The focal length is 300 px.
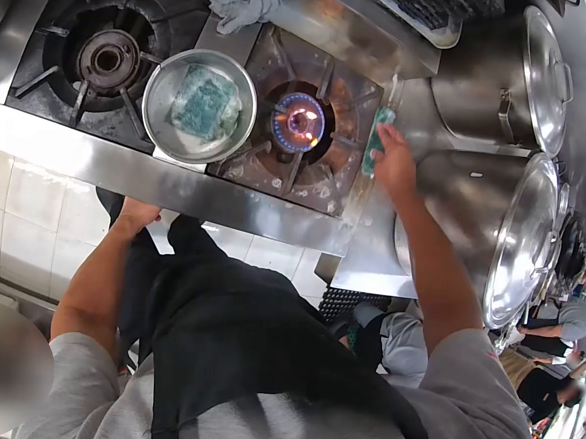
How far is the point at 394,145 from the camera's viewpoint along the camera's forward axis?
562mm

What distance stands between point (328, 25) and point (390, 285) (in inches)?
26.33

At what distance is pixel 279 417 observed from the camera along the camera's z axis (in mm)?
203

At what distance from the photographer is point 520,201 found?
1.470 ft

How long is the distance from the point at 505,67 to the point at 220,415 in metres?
0.724

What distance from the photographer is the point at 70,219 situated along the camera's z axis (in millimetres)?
1030

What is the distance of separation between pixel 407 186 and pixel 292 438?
18.37 inches

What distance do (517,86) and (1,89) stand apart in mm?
985

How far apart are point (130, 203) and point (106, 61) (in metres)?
0.286

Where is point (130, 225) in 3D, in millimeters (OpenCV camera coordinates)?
(-290, 16, 490)

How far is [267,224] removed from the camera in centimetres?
58.3

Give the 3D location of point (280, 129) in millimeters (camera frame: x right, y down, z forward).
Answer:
(-23, -180, 588)

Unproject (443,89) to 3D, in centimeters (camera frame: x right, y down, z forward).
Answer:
(39.4, -31.2, 65.1)

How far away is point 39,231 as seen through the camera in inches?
38.53

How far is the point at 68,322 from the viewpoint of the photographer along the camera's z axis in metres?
0.286

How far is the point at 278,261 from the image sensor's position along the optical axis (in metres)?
1.475

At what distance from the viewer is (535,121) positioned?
44.4 centimetres
